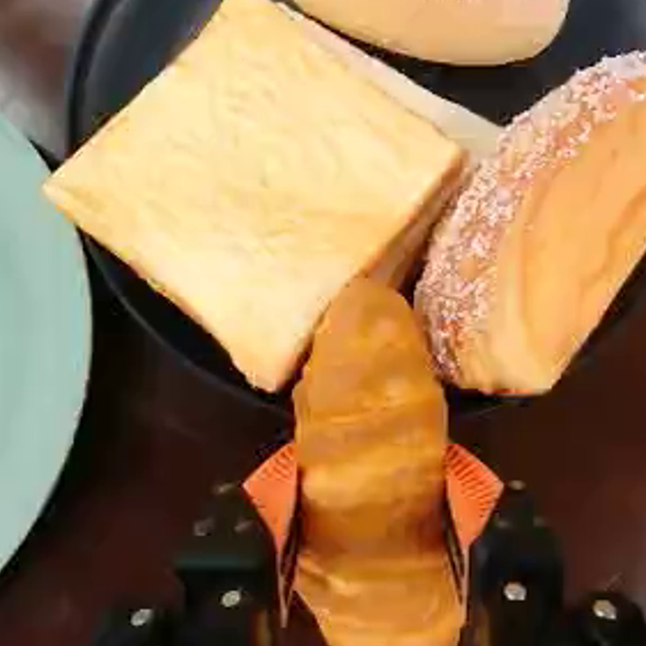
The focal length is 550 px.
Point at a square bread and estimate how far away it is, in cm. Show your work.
Location: (260, 178)
Edge pixels: (159, 289), (355, 73)
Size in pixels = √((355 − 159)² + (289 − 73)²) = 292 px
True size ≈ 10.5 cm
Distance from the camera = focal length × true size / size in pixels = 550 × 10.5 / 292 = 19.8 cm
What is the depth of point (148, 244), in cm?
19.3
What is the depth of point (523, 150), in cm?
17.5
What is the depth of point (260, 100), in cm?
20.0
